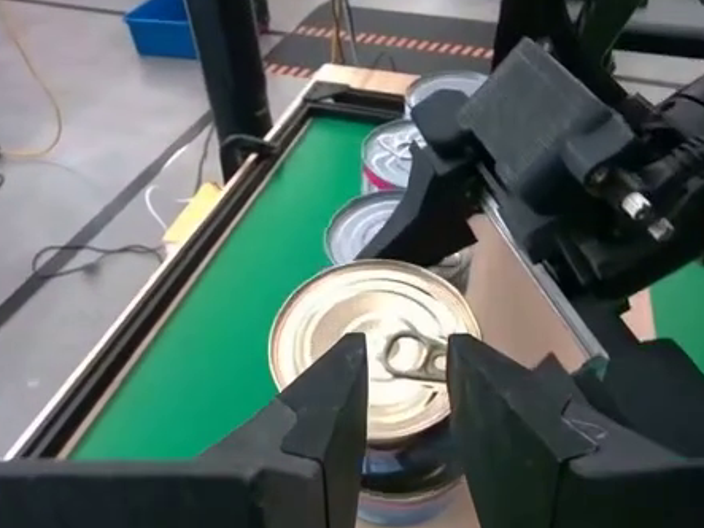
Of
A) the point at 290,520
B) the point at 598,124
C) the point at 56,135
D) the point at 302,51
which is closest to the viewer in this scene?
the point at 290,520

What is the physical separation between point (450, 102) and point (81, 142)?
8.142ft

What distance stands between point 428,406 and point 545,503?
0.375 ft

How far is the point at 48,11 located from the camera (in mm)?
3412

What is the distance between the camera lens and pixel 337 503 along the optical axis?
0.219 feet

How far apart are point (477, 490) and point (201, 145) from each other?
2.352 m

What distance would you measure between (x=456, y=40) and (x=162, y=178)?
1569mm

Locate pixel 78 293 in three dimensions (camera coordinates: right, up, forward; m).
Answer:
(-0.891, -0.096, 1.686)

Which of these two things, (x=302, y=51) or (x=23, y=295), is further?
(x=302, y=51)

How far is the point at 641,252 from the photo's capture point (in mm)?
173

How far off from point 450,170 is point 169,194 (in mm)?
1976

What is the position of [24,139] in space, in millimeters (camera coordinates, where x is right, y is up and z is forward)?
(-1488, 567, 2347)

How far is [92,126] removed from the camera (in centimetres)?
241.0

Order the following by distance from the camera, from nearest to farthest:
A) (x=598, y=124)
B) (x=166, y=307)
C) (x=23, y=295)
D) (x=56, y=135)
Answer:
1. (x=598, y=124)
2. (x=166, y=307)
3. (x=23, y=295)
4. (x=56, y=135)

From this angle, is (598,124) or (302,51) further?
(302,51)

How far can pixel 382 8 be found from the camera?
2850mm

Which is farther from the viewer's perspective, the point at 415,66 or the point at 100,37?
the point at 100,37

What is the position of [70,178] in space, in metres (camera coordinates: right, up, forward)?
(-1.155, 0.349, 2.123)

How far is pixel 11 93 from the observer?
8.692ft

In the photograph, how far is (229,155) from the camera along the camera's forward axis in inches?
27.77

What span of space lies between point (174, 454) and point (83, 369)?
0.405 feet

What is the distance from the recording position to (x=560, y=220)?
0.179 m

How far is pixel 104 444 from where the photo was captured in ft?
1.413
